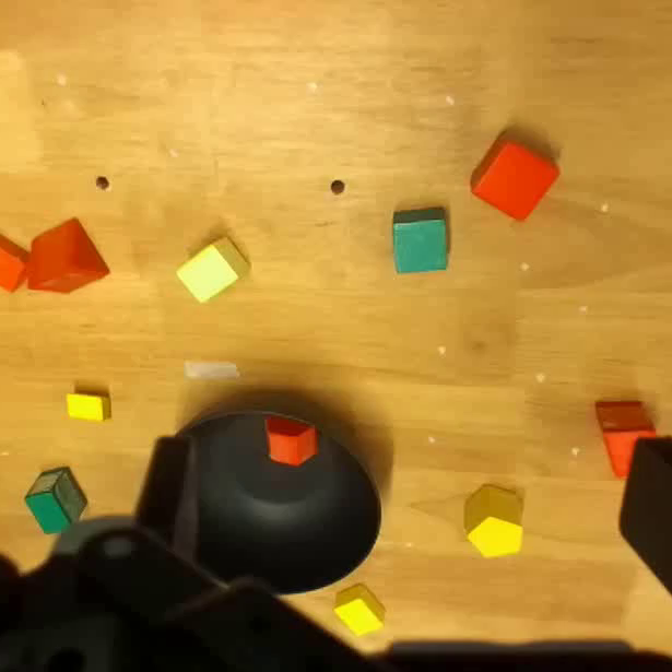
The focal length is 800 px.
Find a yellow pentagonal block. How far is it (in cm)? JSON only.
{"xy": [494, 523], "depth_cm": 59.3}
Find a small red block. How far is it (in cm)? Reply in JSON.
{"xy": [292, 444], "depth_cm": 57.8}
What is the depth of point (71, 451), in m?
0.68
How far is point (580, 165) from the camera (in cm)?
49.3
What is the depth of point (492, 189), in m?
0.48
